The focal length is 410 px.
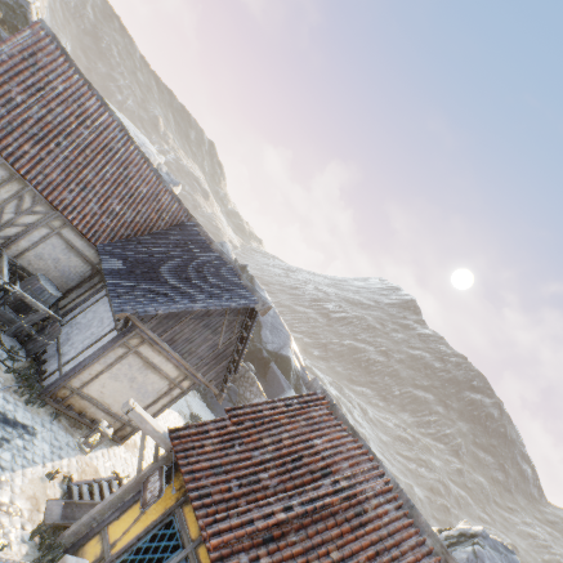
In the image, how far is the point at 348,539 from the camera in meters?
6.92

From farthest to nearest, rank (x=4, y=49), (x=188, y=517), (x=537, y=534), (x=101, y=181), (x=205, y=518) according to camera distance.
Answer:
(x=537, y=534)
(x=101, y=181)
(x=4, y=49)
(x=188, y=517)
(x=205, y=518)

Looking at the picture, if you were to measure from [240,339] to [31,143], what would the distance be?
322 inches

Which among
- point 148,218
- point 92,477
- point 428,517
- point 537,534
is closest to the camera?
point 92,477

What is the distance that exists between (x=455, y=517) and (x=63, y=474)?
6514 centimetres

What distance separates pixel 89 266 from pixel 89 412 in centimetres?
490

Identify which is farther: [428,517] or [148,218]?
[428,517]

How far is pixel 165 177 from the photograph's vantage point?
3460 cm

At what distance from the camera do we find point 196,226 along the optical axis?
1754 cm

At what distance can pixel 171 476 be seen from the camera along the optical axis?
8.12 metres

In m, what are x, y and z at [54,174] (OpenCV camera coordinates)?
(-6.65, -3.15, 13.31)

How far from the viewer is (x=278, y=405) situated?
373 inches

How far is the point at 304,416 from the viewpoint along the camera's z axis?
367 inches

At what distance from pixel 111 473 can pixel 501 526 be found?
8019 cm

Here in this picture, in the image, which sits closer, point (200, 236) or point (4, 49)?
point (4, 49)

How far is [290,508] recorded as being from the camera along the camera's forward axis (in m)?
7.13

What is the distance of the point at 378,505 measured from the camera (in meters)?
7.53

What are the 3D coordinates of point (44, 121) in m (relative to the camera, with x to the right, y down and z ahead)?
(-6.88, -4.68, 13.26)

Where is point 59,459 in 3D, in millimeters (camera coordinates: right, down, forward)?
(-5142, 4224, 10283)

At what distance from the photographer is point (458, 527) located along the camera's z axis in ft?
43.8

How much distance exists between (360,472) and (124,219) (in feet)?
38.4

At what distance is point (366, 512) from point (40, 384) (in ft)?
30.0
